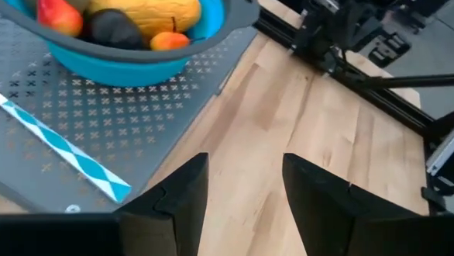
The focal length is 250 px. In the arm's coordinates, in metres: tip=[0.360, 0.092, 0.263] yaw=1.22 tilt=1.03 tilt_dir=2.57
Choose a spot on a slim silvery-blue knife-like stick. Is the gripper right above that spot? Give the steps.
Slim silvery-blue knife-like stick: pixel (102, 178)
Where the gripper would land: (189, 229)
Error right in the image ≈ -0.070 m
Error up in the image ≈ 0.028 m
Image right, in the arm's axes = (cos(yaw), sin(yaw)) = (cos(1.22), sin(1.22)) = (0.344, 0.939)
Image up, in the arm's axes = (-sin(yaw), cos(yaw)) = (-0.939, 0.344)
Move = error right × image right + error up × image up = -0.070 × (0.344, 0.939) + 0.028 × (-0.939, 0.344) = (-0.050, -0.056) m
Goal = tip + move = (0.360, 0.092) + (-0.050, -0.056) = (0.310, 0.036) m
Distance to move = √((-0.050)² + (-0.056)²) = 0.075 m
Lined up (within 0.02 m)? 0.075 ≥ 0.02, so no
